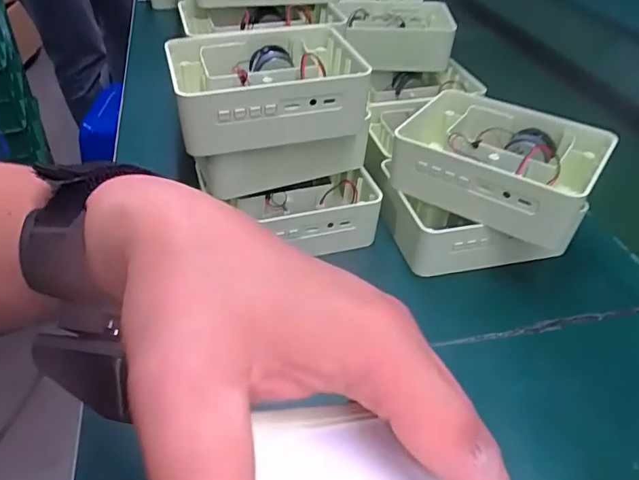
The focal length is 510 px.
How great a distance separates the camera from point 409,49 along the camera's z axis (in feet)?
1.87

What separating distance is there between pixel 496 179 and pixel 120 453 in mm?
297

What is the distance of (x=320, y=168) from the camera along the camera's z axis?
417 mm

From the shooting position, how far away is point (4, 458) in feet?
3.25

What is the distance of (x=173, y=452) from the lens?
0.11 m

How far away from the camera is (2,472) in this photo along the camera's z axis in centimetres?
99.3

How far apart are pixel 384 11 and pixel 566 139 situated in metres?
0.32

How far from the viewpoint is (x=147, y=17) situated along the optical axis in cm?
92.9

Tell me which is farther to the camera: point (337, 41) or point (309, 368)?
point (337, 41)

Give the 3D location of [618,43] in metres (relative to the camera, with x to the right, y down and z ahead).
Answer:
(0.715, -0.471, 1.266)

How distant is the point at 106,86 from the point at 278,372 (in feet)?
5.08

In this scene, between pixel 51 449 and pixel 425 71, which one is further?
pixel 51 449

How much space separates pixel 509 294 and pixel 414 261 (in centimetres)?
9.0

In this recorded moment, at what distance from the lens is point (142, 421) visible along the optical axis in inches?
4.46

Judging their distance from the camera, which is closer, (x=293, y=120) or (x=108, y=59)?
(x=293, y=120)

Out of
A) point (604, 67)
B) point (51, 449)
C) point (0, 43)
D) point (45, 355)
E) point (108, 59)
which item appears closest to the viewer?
point (45, 355)

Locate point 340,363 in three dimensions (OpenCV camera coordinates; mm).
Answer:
(6, 33, 138)

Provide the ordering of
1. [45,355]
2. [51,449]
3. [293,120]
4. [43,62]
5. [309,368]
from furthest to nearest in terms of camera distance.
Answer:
[43,62]
[51,449]
[293,120]
[45,355]
[309,368]

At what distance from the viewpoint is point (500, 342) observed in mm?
367

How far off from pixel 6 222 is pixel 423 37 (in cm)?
48.8

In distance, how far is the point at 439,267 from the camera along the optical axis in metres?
0.41

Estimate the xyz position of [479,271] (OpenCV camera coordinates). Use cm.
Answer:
(13.1, 2.6, 42.6)

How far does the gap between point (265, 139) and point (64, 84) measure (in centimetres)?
139.1
